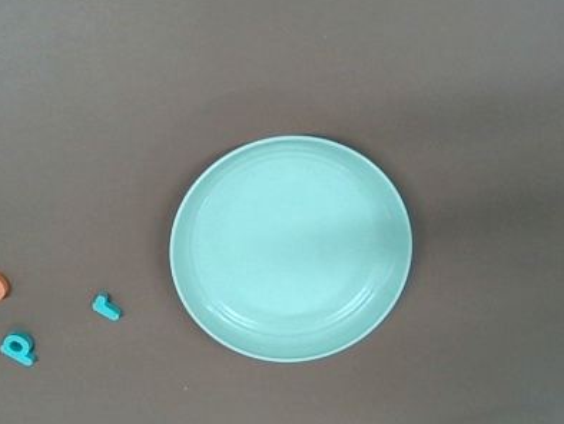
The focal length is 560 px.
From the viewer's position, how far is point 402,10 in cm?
43.1

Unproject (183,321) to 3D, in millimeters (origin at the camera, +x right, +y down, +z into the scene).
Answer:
(-90, 100, 496)

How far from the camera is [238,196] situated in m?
0.460

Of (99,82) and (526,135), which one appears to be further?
(526,135)

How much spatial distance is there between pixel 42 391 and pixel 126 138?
262 mm

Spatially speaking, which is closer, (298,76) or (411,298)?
(298,76)

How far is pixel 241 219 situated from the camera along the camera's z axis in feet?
1.531

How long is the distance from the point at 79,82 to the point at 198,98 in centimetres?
9.4

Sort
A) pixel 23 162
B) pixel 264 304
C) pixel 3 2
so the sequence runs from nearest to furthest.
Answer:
pixel 3 2 → pixel 23 162 → pixel 264 304

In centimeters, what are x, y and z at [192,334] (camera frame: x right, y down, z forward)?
(-8.3, 11.3, 50.0)

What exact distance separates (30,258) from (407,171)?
331mm

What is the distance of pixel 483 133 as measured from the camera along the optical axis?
1.516 ft

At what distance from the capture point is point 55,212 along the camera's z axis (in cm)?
45.9

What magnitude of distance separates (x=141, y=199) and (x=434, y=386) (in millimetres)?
325

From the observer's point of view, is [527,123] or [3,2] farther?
[527,123]

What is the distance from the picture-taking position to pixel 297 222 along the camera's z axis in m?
0.471

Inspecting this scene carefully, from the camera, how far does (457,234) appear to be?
485 mm

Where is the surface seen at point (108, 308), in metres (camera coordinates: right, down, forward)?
(-0.155, 0.086, 0.480)

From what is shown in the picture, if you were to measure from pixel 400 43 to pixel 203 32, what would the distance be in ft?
0.493

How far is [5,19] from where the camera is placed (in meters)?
0.414

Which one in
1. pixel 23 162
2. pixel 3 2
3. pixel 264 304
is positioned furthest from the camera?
pixel 264 304

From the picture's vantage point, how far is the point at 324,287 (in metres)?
0.489
